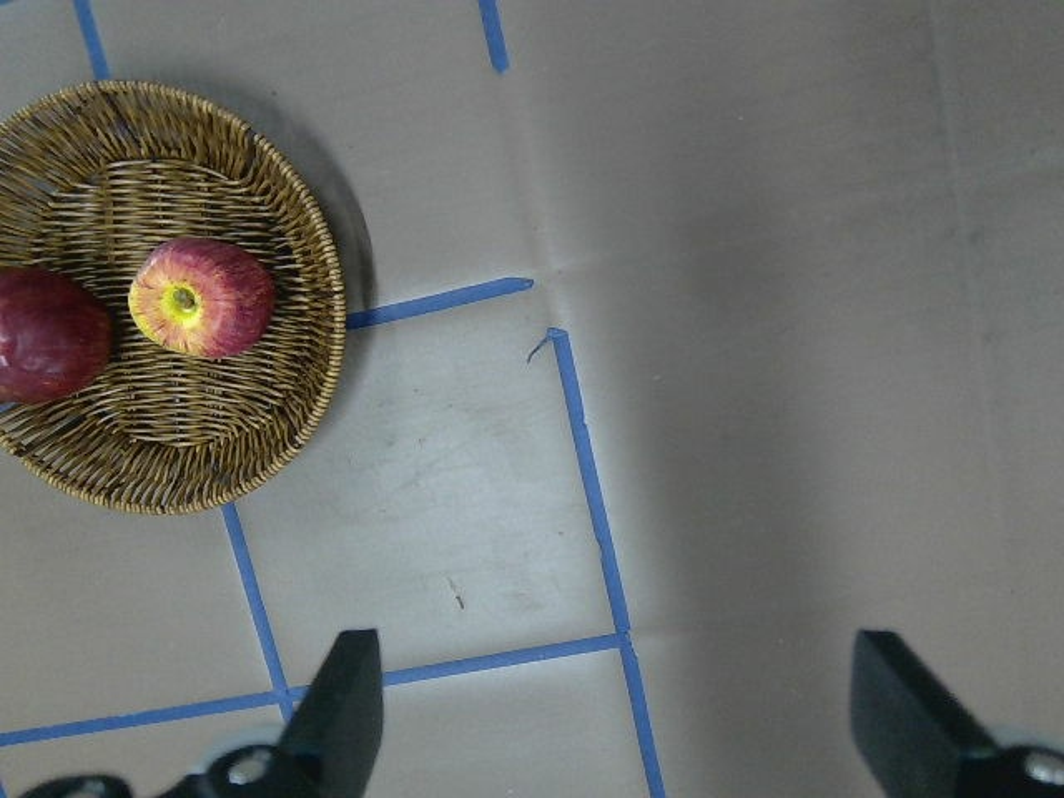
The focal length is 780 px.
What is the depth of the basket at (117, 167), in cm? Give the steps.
Actual span ~ 24.7 cm
Opposite edges: (172, 88), (172, 512)
Span in the image = 512 - 88 = 424 px
Distance from the camera = focal length * actual span / span in the image = 780 * 24.7 / 424 = 45.4 cm
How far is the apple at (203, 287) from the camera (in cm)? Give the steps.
Actual span ~ 6.3 cm
Opposite edges: (188, 352), (215, 241)
Span in the image = sqrt((215 - 188)**2 + (352 - 241)**2) = 114 px
Distance from the camera = focal length * actual span / span in the image = 780 * 6.3 / 114 = 43.1 cm
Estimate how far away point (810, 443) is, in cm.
47.3
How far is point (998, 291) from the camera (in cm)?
44.7
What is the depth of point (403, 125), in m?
0.458
